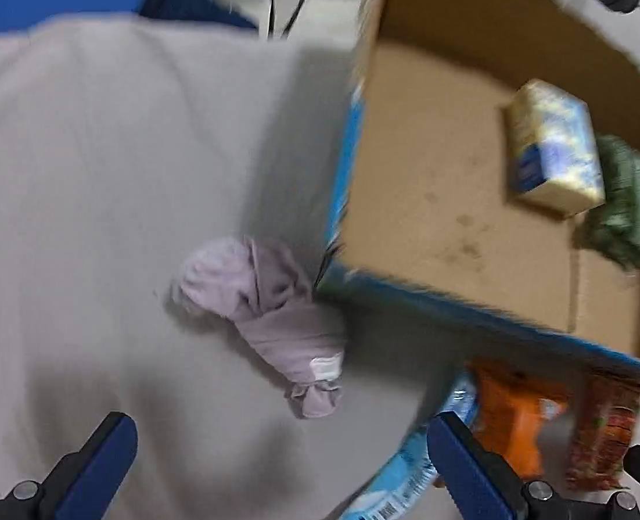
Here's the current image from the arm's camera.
How far does the camera sit from the light-blue packet @ (388, 502)? Tell me briefly. -> 0.162 metres or so.
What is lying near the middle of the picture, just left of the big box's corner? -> A bundled greyish-purple cloth
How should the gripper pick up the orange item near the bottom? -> Grip it gently so the soft wrapper doesn't tear and the contents aren't crushed.
From this vantage point, how far off is the cardboard box @ (464, 223)? Tell me briefly. -> Roughly 0.217 metres.
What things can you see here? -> Cardboard box, small carton, bundled cloth, several packets, grey sheet
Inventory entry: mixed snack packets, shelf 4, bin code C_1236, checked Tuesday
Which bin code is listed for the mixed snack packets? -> C_1236
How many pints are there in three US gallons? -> 24 pints
Between the cardboard box @ (464, 223) and the grey tablecloth @ (5, 218), how far is it? Tell me briefly. -> Around 0.319 metres.
